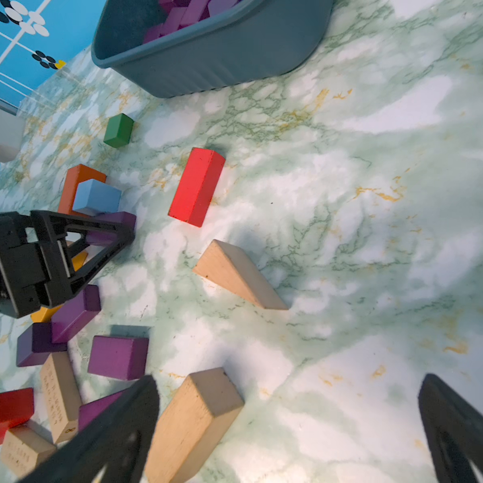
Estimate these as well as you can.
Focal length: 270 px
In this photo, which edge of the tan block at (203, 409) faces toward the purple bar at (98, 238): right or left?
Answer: Left
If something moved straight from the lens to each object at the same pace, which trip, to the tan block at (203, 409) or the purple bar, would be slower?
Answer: The purple bar
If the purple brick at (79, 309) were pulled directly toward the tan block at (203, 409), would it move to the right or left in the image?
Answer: Right
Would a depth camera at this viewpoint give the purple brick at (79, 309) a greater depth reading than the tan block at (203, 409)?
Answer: Yes
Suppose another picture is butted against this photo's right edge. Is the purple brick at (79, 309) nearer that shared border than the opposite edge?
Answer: No
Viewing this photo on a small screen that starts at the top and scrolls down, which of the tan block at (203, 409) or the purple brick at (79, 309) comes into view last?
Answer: The tan block
